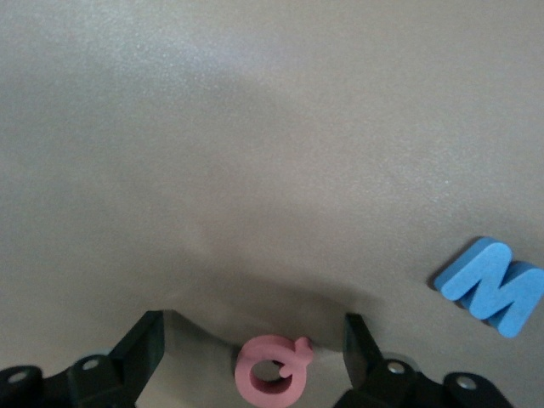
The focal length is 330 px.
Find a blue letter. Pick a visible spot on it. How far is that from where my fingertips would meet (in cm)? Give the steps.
Where the fingertips would meet: at (254, 332), depth ≈ 16.4 cm
Blue letter: at (501, 292), depth ≈ 13.3 cm
Forward = object depth - fingertip depth = 13.3 - 16.4 = -3.1 cm
Right of the fingertips ≈ 10.3 cm
Down from the fingertips ≈ -2.8 cm
Total distance = √(forward² + right² + down²) = √((-3.1)² + 10.3² + (-2.8)²) = 11.1 cm
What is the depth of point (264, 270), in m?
0.143
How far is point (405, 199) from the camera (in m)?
0.135
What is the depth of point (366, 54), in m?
0.126
